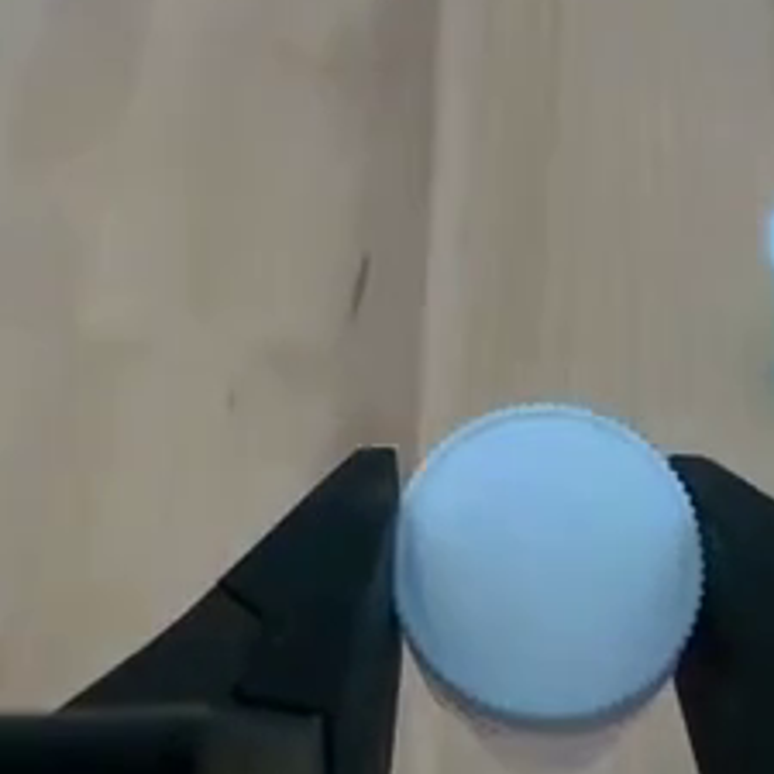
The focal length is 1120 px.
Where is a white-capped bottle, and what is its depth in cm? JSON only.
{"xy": [545, 559], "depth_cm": 9.4}
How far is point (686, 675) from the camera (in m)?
0.100
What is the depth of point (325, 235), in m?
0.362
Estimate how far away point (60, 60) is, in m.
0.429
